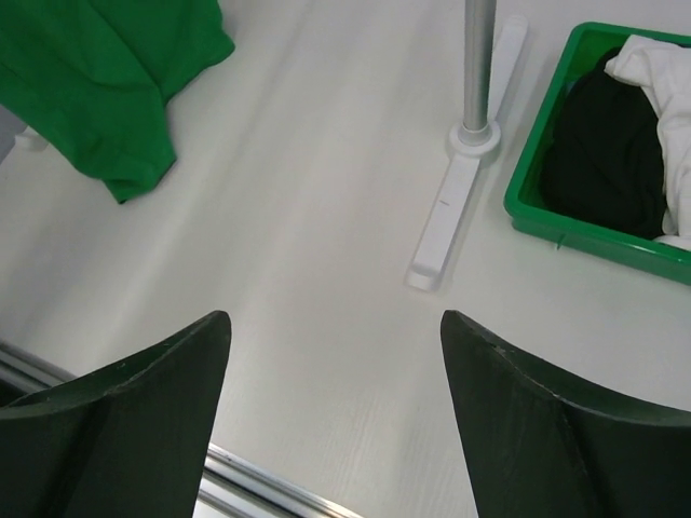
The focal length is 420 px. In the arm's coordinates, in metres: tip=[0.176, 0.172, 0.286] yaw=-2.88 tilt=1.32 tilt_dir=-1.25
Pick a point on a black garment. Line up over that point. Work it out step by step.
Black garment: at (603, 173)
Where the gripper would land: (397, 407)
Offset right in the image: about 0.193 m
Offset up in the image: about 0.179 m
Image right, in the arm's axes = (cos(yaw), sin(yaw)) = (cos(-2.88), sin(-2.88)) = (-0.966, -0.259)
Image up, in the arm's axes = (-sin(yaw), cos(yaw)) = (0.259, -0.966)
Move = offset right * image right + offset up * image up = 0.193 * (-0.966, -0.259) + 0.179 * (0.259, -0.966) = (-0.140, -0.223) m
Goal = tip + move = (0.176, 0.172) + (-0.140, -0.223) = (0.036, -0.051) m
Length of the move = sqrt((-0.140)^2 + (-0.223)^2) = 0.263 m
Lined up before moving (within 0.02 m)? 0.263 >= 0.02, so no
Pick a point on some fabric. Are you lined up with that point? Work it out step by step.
Fabric: at (653, 65)
Where the gripper would land: (397, 407)
Offset right in the image: about 0.238 m
Offset up in the image: about 0.256 m
Image right, in the arm's axes = (cos(yaw), sin(yaw)) = (cos(-2.88), sin(-2.88)) = (-0.966, -0.259)
Image up, in the arm's axes = (-sin(yaw), cos(yaw)) = (0.259, -0.966)
Move = offset right * image right + offset up * image up = 0.238 * (-0.966, -0.259) + 0.256 * (0.259, -0.966) = (-0.164, -0.309) m
Goal = tip + move = (0.176, 0.172) + (-0.164, -0.309) = (0.012, -0.137) m
Length of the move = sqrt((-0.164)^2 + (-0.309)^2) = 0.350 m
Lined up (within 0.02 m)? 0.350 >= 0.02, so no
